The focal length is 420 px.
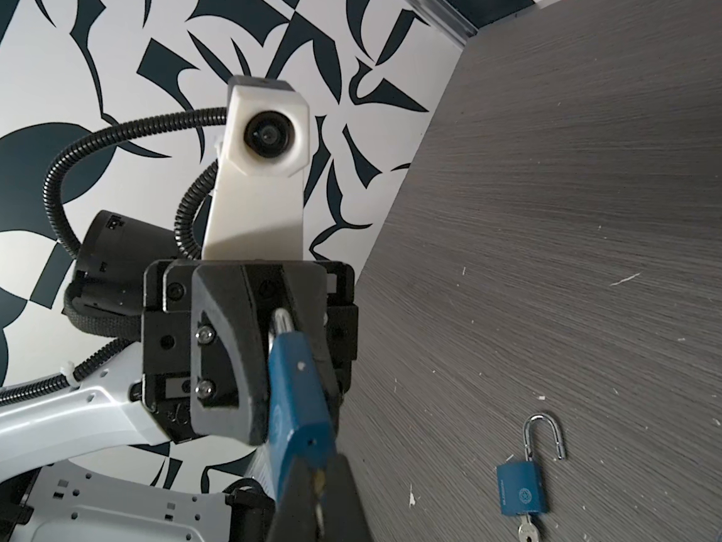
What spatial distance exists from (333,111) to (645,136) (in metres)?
0.488

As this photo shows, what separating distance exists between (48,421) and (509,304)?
1.382 ft

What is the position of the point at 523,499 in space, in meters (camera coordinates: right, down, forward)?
(0.126, 0.168, 0.365)

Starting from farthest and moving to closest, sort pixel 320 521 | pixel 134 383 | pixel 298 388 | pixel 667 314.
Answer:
1. pixel 667 314
2. pixel 134 383
3. pixel 298 388
4. pixel 320 521

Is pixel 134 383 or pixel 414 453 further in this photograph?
pixel 414 453

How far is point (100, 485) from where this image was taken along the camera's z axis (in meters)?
0.401

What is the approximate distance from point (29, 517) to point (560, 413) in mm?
459

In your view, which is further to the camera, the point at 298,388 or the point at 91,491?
the point at 91,491

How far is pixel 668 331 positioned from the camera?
0.339 meters

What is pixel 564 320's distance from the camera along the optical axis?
40.9 centimetres

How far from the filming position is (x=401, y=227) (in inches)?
27.71

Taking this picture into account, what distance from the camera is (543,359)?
41.0 cm

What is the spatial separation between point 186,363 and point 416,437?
1.219 feet

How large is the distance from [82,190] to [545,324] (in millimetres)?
652

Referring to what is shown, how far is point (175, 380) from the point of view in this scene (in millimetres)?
192

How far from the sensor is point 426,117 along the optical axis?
83.1 cm

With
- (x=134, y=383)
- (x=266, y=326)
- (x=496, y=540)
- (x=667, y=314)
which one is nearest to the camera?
(x=266, y=326)

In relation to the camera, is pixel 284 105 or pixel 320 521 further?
pixel 284 105

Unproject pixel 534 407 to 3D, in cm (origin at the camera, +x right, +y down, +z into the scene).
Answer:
(15.1, 11.2, 40.2)

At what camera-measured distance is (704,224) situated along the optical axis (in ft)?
1.132

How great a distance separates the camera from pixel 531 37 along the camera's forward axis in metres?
0.604

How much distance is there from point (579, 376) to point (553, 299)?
0.073 m

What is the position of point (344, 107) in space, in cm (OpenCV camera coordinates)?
(-3.5, -28.2, 75.8)
